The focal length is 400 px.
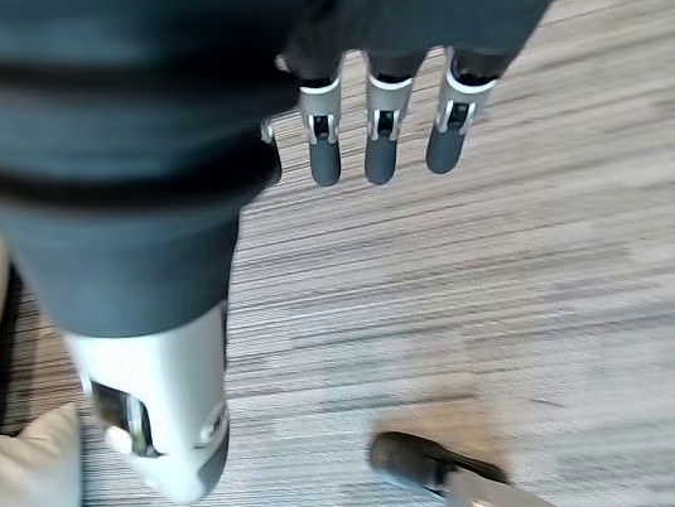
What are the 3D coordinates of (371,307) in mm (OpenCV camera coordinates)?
(51, 80, 599)

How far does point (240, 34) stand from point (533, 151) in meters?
0.65

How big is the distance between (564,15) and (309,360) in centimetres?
66.9

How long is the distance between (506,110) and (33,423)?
93.4 centimetres

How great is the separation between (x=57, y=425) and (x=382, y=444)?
54.2 centimetres

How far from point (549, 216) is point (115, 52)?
0.63 metres

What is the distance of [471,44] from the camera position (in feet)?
0.23

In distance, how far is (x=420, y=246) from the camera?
23.88 inches

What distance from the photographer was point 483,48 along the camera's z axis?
0.07 metres

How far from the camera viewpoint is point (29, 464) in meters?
0.54

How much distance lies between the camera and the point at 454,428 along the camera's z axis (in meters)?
0.54

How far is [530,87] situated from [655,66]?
163 millimetres

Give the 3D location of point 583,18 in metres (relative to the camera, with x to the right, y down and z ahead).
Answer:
(0.378, -0.363, 0.650)

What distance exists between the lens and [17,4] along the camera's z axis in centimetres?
3.5

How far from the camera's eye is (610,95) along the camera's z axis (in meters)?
0.61

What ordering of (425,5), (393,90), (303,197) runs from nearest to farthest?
(425,5), (393,90), (303,197)

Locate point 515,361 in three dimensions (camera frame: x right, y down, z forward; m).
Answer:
(0.232, 0.142, 0.542)

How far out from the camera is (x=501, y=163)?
0.61m

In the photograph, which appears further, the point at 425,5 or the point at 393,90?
the point at 393,90

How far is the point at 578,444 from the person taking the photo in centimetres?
50.8

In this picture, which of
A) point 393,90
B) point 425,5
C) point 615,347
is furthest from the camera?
point 615,347

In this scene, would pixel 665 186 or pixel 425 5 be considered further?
pixel 665 186

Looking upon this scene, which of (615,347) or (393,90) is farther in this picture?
(615,347)
